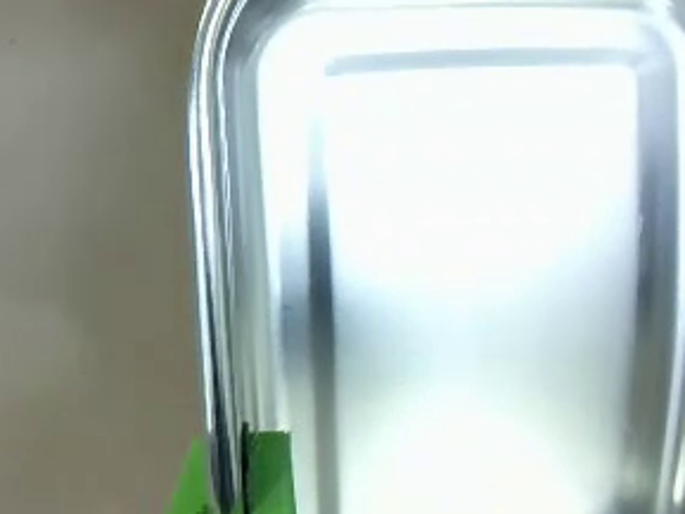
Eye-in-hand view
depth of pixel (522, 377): 0.199 m
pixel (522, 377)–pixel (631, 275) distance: 0.035 m
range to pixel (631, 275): 0.198 m
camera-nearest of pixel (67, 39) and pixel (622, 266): pixel (67, 39)
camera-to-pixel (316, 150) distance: 0.176 m
